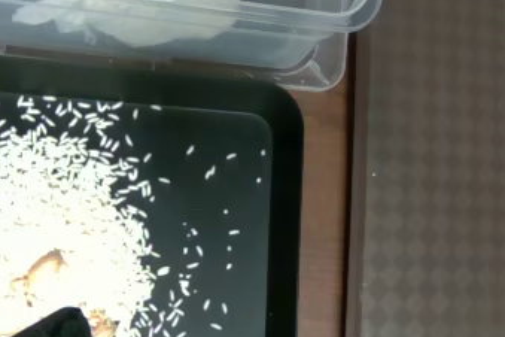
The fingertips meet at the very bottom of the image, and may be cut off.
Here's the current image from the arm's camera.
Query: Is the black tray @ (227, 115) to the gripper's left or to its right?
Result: From what I can see, left.
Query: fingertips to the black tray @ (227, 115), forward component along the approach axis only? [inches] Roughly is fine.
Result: 8 inches.
